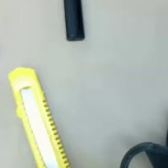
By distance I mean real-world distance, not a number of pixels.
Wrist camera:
distance from point column 48, row 58 to point column 116, row 41? Tell me briefly.

Looks like 2.4 inches.

Would the yellow-black utility knife @ column 45, row 152 be more than 20 inches from the camera in this shot?

no

Next, the distance between the yellow-black utility knife @ column 45, row 152 and point column 96, row 145. Tell me briefly.

Estimated: 1.7 inches.

